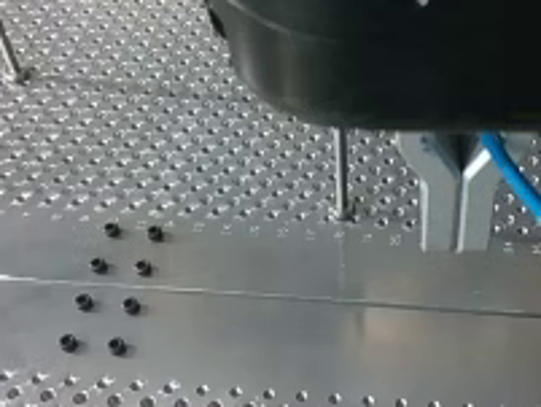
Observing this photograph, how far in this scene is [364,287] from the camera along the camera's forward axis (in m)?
0.547

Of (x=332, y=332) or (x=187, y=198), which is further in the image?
(x=187, y=198)

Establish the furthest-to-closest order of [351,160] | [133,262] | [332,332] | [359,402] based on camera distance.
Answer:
[351,160] → [133,262] → [332,332] → [359,402]

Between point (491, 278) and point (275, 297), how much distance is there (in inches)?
5.73

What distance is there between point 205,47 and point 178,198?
17.2 centimetres

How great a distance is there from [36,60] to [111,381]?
0.325m

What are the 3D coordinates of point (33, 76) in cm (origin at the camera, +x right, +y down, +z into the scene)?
(-19.3, -10.5, 71.4)

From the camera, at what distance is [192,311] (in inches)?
21.54

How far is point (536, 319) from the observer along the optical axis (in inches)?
20.35

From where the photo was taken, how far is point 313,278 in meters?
0.556

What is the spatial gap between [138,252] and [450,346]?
0.223 metres

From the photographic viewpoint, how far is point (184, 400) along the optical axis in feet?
1.663

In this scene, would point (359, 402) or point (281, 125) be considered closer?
point (359, 402)

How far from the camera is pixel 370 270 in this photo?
21.87 inches

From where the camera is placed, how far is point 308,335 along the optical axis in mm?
528

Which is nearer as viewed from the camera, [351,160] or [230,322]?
[230,322]

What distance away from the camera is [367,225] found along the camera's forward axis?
581mm

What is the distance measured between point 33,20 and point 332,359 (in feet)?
1.433

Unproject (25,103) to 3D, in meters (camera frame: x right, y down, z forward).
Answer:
(-0.193, -0.080, 0.692)

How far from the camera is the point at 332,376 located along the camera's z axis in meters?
0.507

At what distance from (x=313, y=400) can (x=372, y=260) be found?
11.0 centimetres

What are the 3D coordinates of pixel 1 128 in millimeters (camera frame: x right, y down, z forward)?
(-206, -59, 675)

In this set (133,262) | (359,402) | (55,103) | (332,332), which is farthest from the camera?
(55,103)
